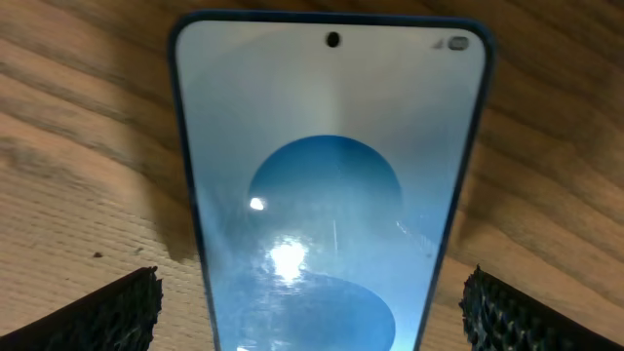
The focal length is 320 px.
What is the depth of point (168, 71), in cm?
8.2
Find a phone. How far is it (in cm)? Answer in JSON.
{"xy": [330, 100], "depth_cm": 8.2}
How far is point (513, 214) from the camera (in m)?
0.105
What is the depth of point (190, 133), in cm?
8.4
